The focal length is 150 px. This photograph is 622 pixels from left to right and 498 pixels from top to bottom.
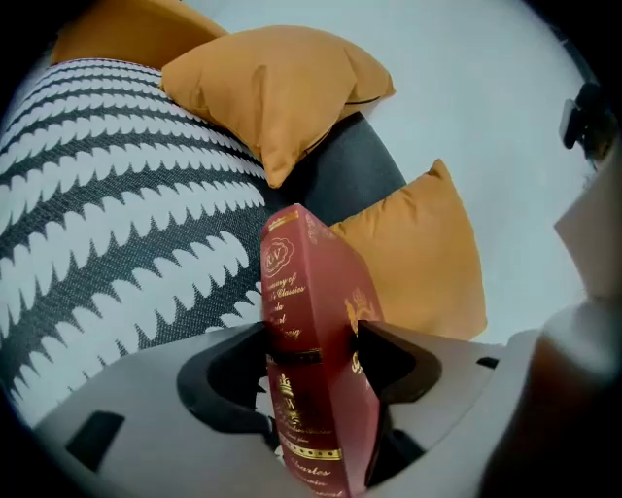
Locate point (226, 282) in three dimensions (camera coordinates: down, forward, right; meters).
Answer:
(0.029, 0.122, -0.077)

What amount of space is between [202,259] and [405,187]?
14.43 inches

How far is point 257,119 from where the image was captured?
13.6 centimetres

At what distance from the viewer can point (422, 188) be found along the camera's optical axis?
0.797ft

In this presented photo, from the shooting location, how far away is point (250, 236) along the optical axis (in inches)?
6.72

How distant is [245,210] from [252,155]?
17.9cm

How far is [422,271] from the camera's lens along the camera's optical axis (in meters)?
0.253

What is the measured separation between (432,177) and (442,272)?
0.652 ft

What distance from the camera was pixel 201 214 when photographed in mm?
125

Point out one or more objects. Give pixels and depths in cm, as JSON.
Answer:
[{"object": "book", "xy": [310, 321], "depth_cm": 7.1}]

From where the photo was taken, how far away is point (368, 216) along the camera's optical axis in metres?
0.285

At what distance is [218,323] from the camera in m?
0.100

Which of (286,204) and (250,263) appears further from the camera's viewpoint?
(286,204)

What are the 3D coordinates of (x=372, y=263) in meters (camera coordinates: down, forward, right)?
(0.024, 0.277, 0.121)

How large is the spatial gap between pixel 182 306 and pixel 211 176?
6.09 inches

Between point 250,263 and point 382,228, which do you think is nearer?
point 250,263

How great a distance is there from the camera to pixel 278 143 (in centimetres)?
15.3

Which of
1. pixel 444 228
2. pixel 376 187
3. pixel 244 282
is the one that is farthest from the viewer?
pixel 376 187
